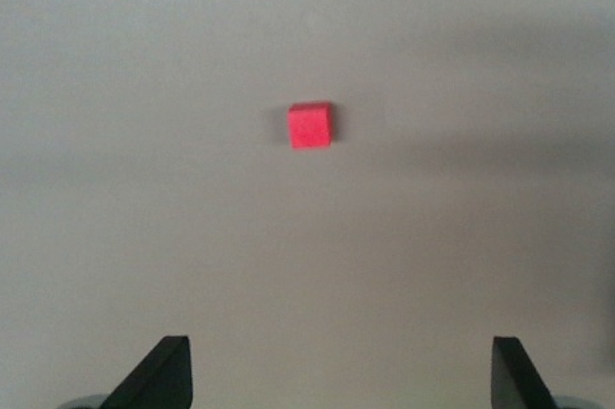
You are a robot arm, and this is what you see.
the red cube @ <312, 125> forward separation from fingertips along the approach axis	11.6 in
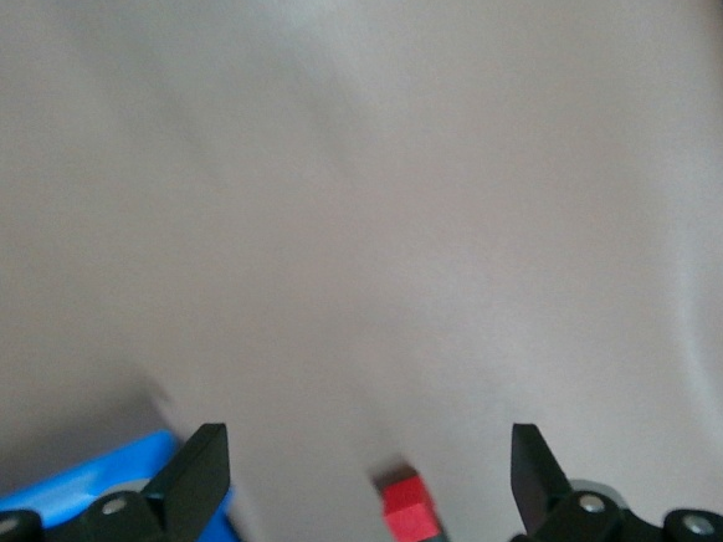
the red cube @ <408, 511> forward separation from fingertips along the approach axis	8.2 in
